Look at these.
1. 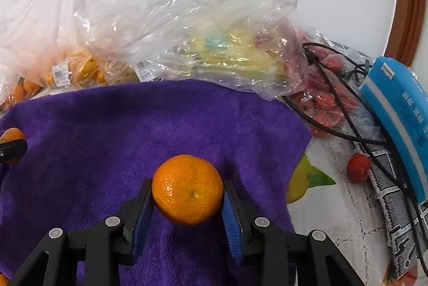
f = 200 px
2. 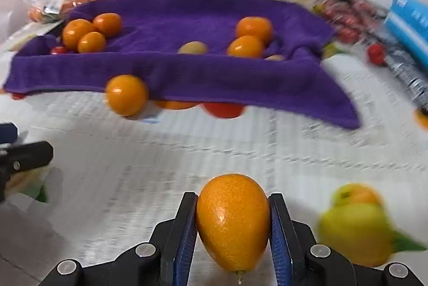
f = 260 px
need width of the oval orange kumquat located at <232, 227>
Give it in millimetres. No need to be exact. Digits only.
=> 37
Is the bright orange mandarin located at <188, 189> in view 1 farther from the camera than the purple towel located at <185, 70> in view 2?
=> Nope
